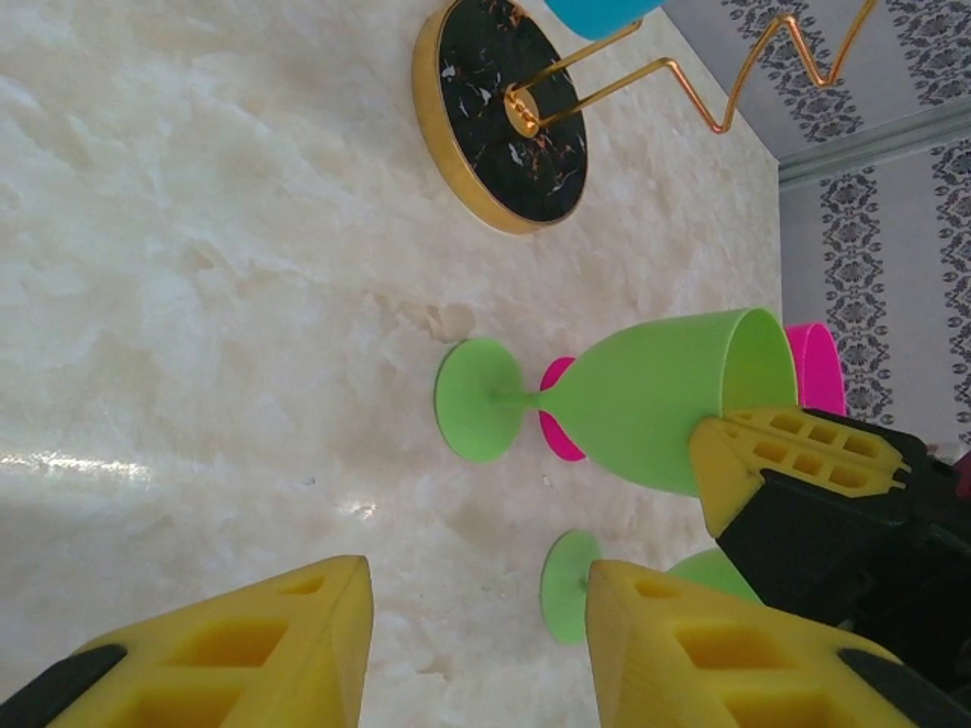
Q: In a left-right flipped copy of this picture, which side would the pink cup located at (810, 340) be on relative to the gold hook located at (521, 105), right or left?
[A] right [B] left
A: [B] left
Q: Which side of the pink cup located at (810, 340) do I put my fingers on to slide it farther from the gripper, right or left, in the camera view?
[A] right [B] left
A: [B] left
